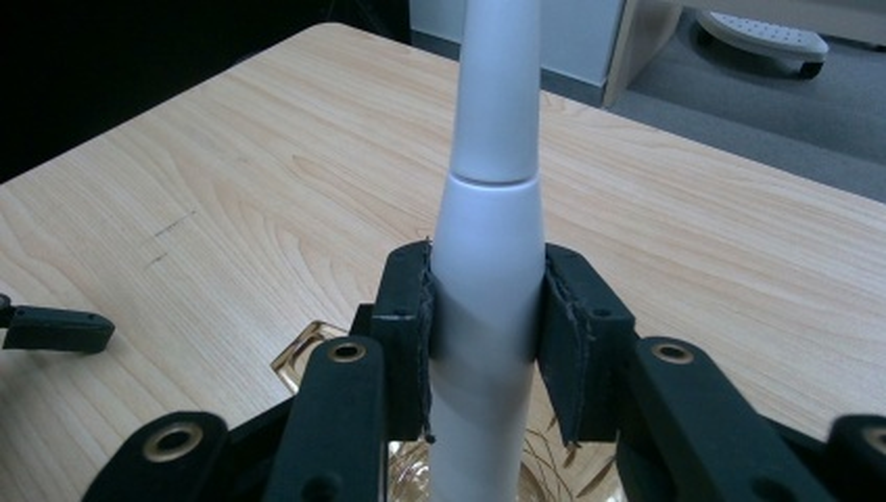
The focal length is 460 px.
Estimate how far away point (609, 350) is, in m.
0.073
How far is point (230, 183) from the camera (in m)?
0.328
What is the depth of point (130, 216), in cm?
31.0
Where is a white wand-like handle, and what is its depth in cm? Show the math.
Position in the image: (487, 258)
Edges: (433, 251), (542, 251)
Size in the image = 542 - 433 = 109 px
Actual size ≈ 2.1 cm
Depth = focal length · actual size / size in the image = 460 · 2.1 / 109 = 8.9 cm
